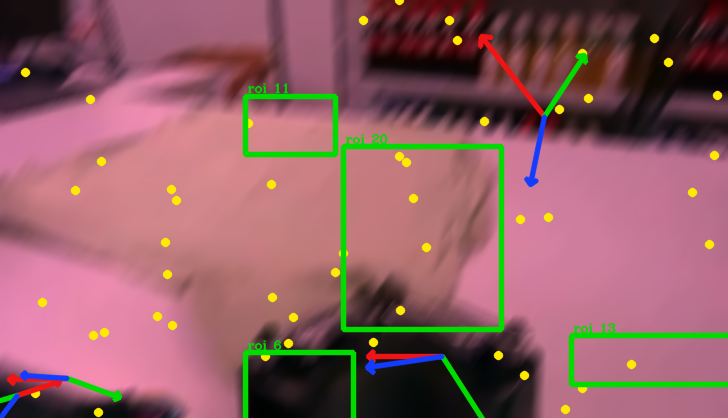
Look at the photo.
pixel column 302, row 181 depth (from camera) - 19.0 inches
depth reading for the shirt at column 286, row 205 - 16.9 inches
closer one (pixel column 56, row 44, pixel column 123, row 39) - pixel column 56, row 44
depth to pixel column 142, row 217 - 15.9 inches
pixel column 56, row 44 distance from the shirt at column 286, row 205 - 47.0 inches
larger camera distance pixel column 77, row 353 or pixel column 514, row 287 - pixel column 514, row 287
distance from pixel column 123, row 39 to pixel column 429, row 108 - 84.4 inches
